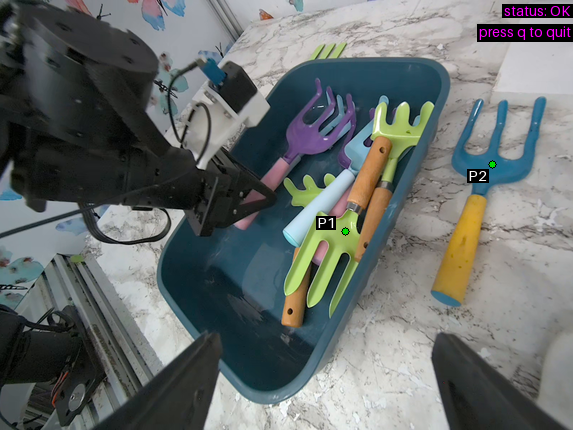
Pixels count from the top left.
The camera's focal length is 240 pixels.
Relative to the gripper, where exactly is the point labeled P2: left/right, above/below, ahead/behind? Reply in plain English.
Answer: 175 millimeters right, 20 millimeters up and 181 millimeters forward, relative to the hand.
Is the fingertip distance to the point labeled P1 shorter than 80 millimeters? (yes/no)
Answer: no
